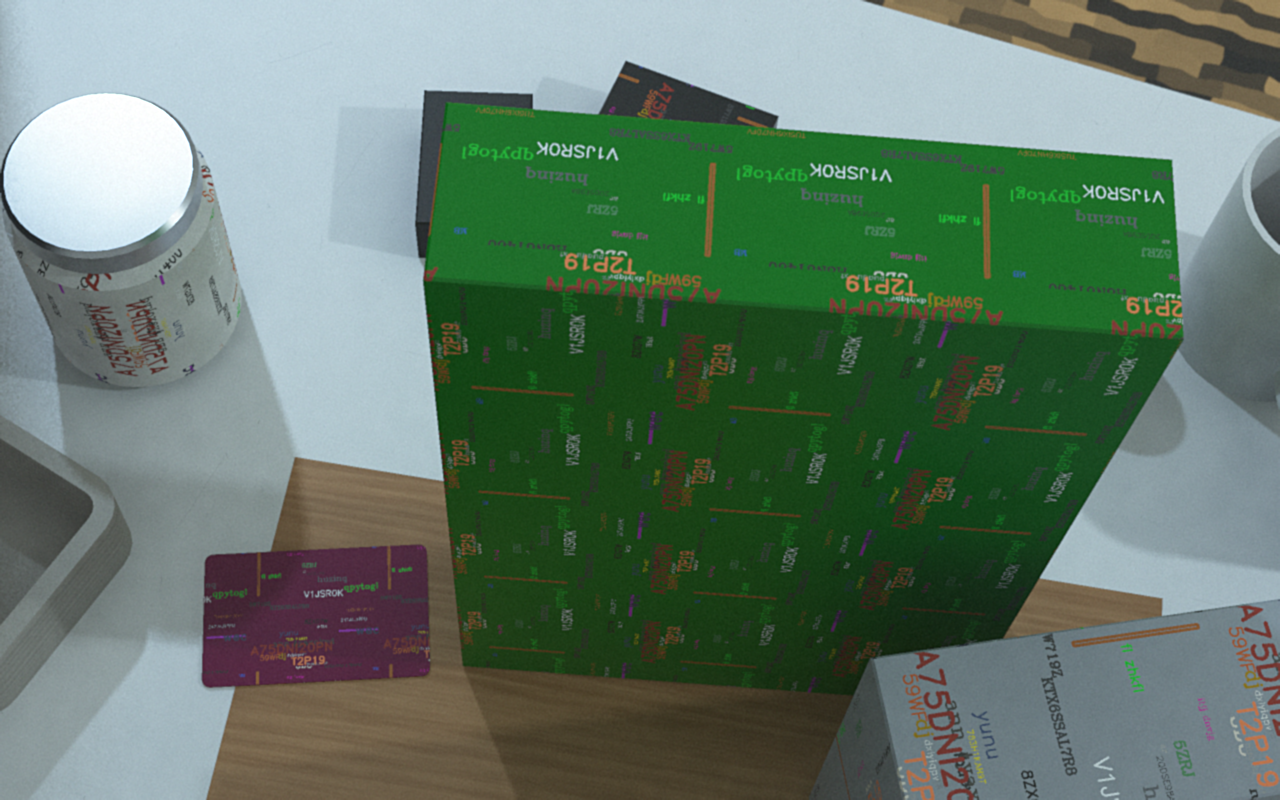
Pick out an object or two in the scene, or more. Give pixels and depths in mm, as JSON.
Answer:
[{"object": "card", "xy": [315, 616], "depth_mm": 778}, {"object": "box", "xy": [774, 385], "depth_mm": 546}]

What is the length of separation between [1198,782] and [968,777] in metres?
0.069

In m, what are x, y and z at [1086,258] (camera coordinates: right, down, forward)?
(0.114, -0.036, 0.518)

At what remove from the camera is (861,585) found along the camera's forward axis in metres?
0.672

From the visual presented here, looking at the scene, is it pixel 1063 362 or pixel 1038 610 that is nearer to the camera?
pixel 1063 362

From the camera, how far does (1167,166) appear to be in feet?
1.743

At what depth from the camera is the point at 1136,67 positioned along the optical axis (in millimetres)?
1792

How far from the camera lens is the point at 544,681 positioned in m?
0.771

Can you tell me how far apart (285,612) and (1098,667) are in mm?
320

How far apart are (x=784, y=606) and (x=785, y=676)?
0.073 metres

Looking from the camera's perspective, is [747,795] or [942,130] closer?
[747,795]

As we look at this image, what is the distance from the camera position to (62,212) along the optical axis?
733mm

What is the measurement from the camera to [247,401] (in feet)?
2.685

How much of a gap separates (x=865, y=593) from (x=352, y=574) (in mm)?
216

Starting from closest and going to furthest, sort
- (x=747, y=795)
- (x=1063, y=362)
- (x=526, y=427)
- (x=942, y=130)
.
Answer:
(x=1063, y=362), (x=526, y=427), (x=747, y=795), (x=942, y=130)

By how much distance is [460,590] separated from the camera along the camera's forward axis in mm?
699

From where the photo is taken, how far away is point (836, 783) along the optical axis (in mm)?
696

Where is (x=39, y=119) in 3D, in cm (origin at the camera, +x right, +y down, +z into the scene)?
(-22.3, -10.4, 75.0)
